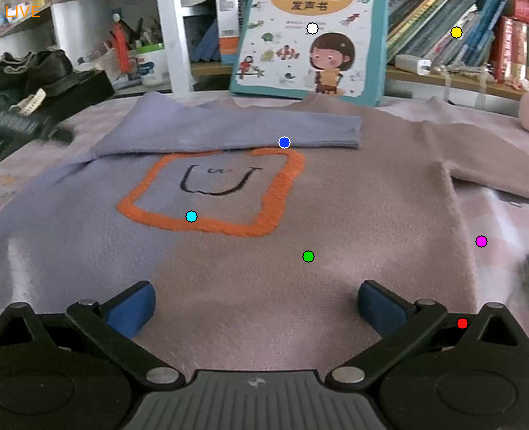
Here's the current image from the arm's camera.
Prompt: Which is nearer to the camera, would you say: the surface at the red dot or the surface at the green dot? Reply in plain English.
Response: Between the surface at the red dot and the surface at the green dot, the one closer to the camera is the surface at the red dot.

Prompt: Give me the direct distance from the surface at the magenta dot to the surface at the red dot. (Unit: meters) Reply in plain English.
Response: As the crow flies, the surface at the magenta dot to the surface at the red dot is 0.142 metres.

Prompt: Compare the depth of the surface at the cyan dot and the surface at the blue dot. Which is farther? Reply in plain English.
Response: In terms of distance to the camera, between the surface at the cyan dot and the surface at the blue dot the larger belongs to the surface at the blue dot.

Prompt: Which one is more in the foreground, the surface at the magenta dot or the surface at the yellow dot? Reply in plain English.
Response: Out of the surface at the magenta dot and the surface at the yellow dot, closest to the camera is the surface at the magenta dot.

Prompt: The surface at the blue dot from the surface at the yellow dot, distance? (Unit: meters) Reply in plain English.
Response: As the crow flies, the surface at the blue dot to the surface at the yellow dot is 0.466 metres.

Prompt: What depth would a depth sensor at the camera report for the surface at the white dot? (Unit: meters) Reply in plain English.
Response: By my estimate, the surface at the white dot is 0.438 metres from the camera.

